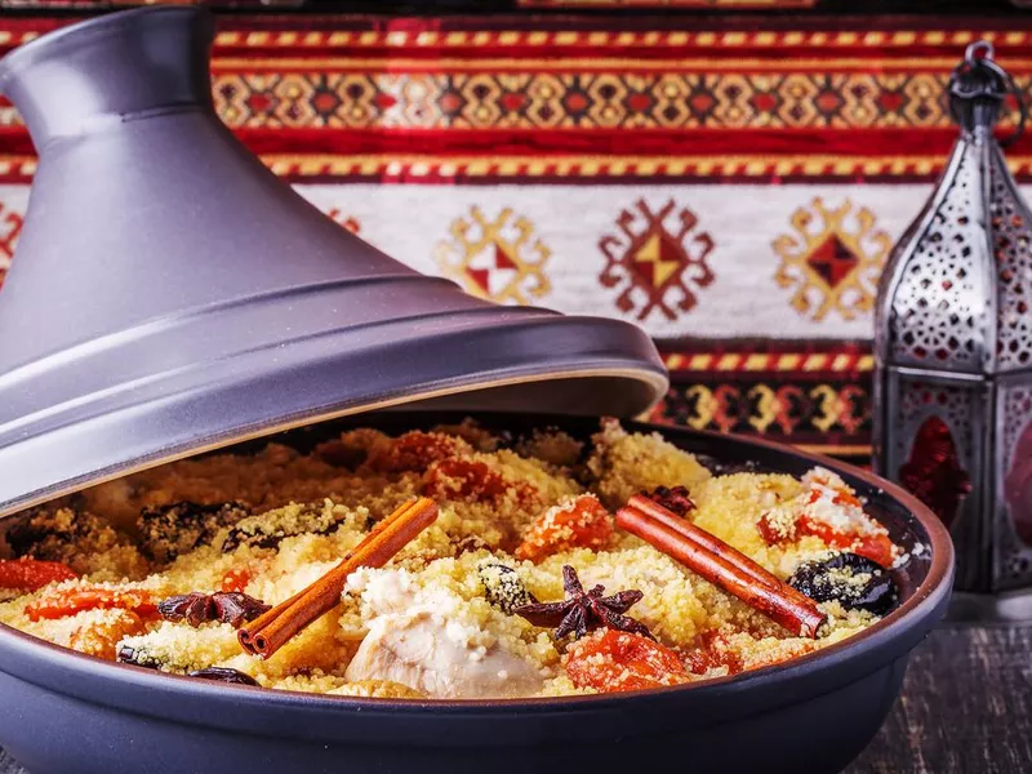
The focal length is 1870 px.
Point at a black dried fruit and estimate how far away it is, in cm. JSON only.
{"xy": [281, 528], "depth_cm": 61.5}
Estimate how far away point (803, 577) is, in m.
0.579
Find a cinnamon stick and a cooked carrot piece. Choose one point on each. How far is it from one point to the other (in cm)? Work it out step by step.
Cinnamon stick: pixel (723, 565), depth ≈ 57.3 cm
Cooked carrot piece: pixel (89, 603), depth ≈ 56.1 cm
Gap across the image ≈ 19.2 cm
Depth gap = 57.3 - 56.1 = 1.2 cm
Straight-line distance = sqrt(gap across the image^2 + depth gap^2) = sqrt(19.2^2 + 1.2^2) = 19.2 cm
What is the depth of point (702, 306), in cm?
104.7
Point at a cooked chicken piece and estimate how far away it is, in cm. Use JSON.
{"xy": [440, 661], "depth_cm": 51.0}
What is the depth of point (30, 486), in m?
0.532
